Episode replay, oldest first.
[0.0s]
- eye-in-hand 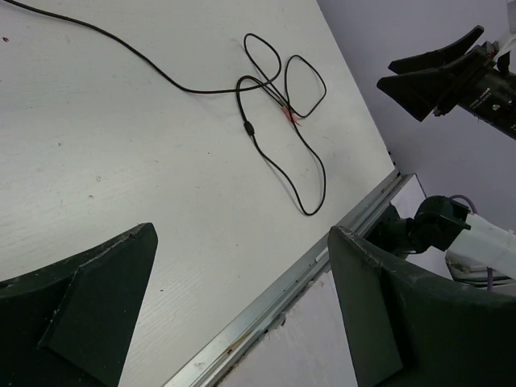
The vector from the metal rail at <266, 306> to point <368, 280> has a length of 32.3cm.
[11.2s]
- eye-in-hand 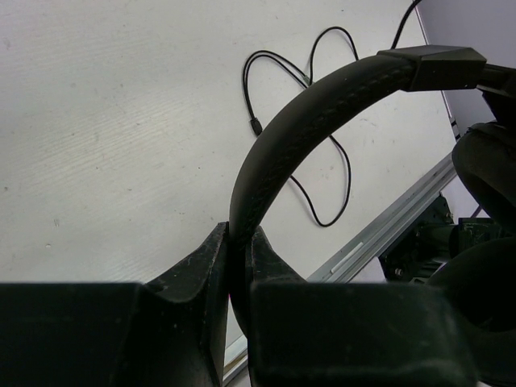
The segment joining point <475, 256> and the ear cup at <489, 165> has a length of 6.4cm.
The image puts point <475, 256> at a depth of 15.8cm.
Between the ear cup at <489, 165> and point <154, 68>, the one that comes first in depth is the ear cup at <489, 165>.
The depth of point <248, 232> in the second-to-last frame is 41.1cm.
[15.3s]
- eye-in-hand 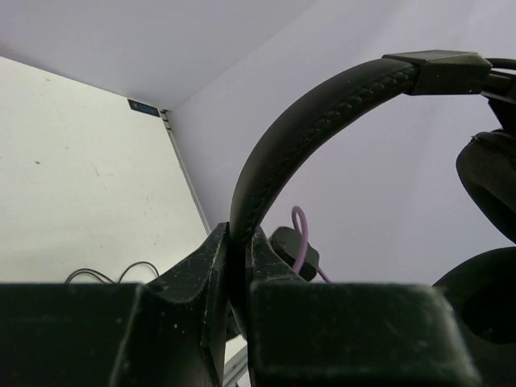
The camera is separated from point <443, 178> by 66.9cm.
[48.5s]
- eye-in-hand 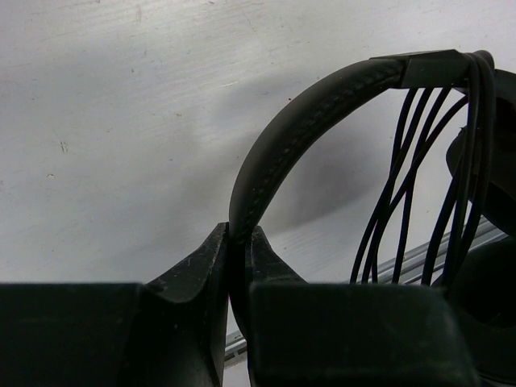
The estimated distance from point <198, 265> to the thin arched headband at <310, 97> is 6.7cm.
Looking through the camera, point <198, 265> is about 9.4cm away.
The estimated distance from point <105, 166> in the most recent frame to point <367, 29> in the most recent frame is 19.1cm.
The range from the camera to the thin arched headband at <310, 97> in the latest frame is 10.8cm.
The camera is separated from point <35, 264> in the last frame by 20.0cm.
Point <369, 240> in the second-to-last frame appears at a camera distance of 74.0cm.
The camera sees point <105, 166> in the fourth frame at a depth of 19.0cm.
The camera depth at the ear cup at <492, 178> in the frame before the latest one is 11.6cm.
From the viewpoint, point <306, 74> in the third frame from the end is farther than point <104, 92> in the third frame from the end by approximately 12.8cm.
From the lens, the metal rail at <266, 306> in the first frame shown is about 39.9cm away.
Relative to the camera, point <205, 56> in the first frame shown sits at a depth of 44.6cm.
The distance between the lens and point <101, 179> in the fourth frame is 19.2cm.
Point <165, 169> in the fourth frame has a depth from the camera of 20.3cm.
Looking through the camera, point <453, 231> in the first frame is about 49.7cm away.
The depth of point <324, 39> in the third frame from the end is 43.7cm.
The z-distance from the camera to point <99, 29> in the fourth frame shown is 16.0cm.
